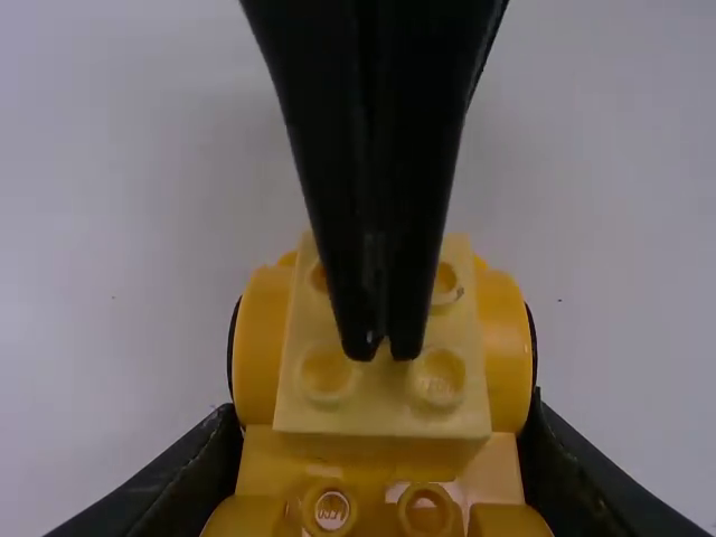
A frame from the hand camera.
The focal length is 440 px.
fingertip centering move for the pale yellow block located at (380, 386)	Right by 0.1 inches, up by 1.0 inches
